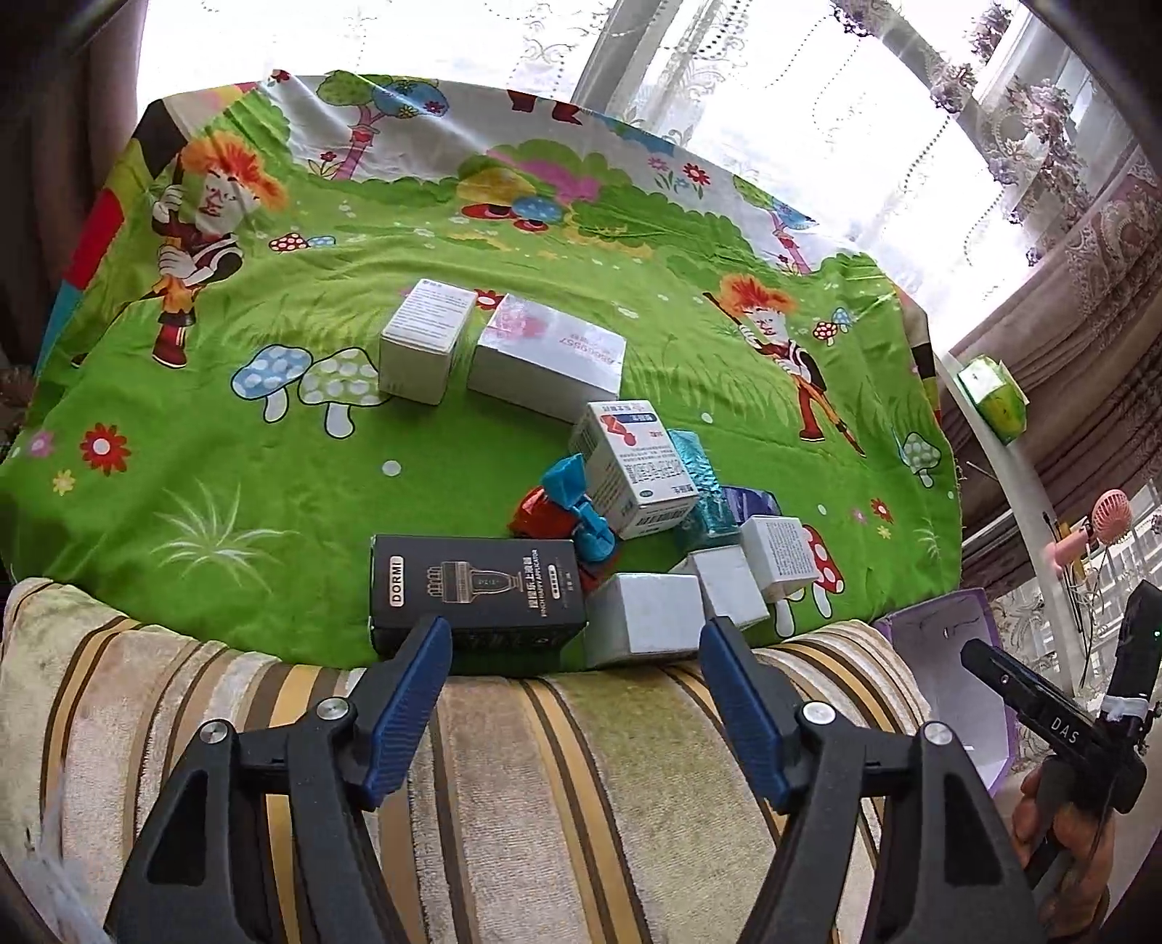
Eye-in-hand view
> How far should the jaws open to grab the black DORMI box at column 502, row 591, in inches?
1.7
